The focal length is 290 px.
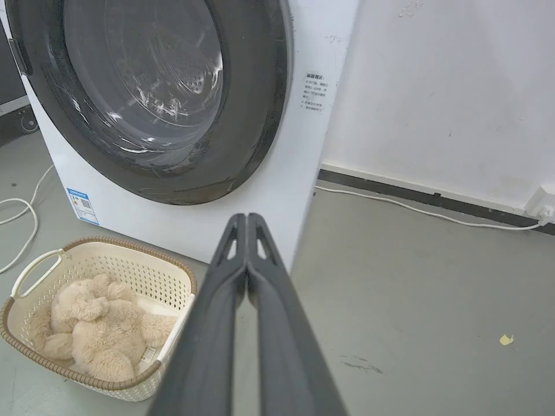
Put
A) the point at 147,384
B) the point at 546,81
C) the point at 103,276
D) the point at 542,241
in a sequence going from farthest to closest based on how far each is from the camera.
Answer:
the point at 542,241 > the point at 546,81 > the point at 103,276 > the point at 147,384

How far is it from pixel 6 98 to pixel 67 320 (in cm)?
105.9

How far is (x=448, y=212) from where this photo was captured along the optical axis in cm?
102.3

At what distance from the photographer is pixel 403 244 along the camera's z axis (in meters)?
0.883

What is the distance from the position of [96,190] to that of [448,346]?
868 mm

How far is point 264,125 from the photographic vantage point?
0.376 m

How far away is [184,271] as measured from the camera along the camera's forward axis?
52.2 centimetres

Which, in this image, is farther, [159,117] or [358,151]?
[358,151]

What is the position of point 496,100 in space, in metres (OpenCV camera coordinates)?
(0.581, -0.288, 0.810)

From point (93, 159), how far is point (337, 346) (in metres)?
0.630

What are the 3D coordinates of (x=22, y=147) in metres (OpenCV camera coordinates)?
(-1.066, -0.258, 1.044)

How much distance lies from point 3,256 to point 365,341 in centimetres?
91.1

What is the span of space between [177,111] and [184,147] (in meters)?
0.069

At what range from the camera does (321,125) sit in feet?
1.330

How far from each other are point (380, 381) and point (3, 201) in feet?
3.707

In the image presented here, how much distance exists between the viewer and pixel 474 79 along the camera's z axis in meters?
0.792

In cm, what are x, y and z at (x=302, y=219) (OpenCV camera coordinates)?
(4.2, 1.9, 51.7)

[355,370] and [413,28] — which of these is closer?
[355,370]

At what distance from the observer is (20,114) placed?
1.069m

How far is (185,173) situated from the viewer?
46.8cm

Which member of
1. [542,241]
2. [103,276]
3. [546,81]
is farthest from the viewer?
[542,241]

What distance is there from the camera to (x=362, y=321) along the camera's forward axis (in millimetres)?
670

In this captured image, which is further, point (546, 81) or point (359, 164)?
point (359, 164)
